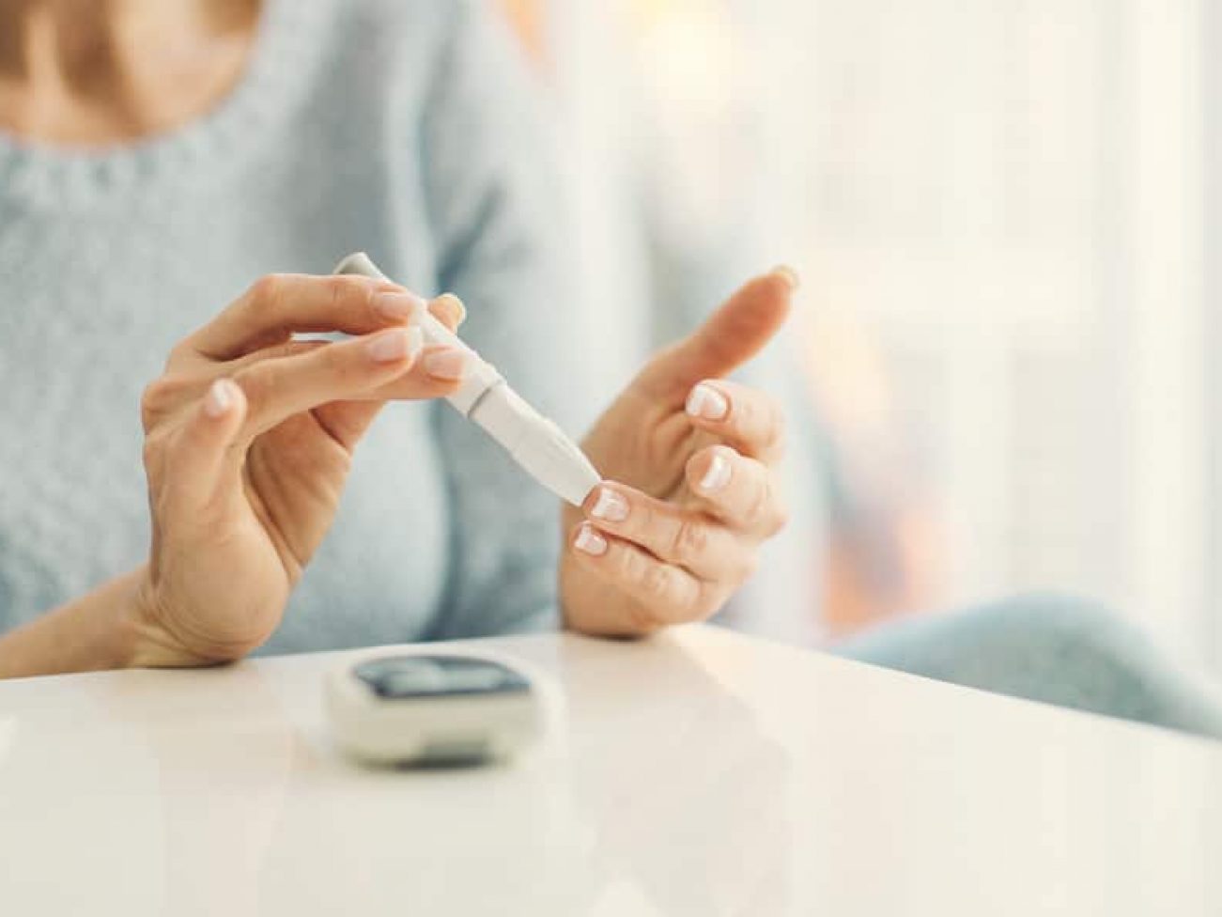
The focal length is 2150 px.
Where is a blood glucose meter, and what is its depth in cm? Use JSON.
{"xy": [433, 709], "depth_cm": 55.9}
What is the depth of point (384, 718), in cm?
55.7
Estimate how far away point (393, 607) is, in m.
0.89
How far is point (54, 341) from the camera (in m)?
0.87
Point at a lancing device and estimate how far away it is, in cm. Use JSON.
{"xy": [502, 411], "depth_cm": 66.4}
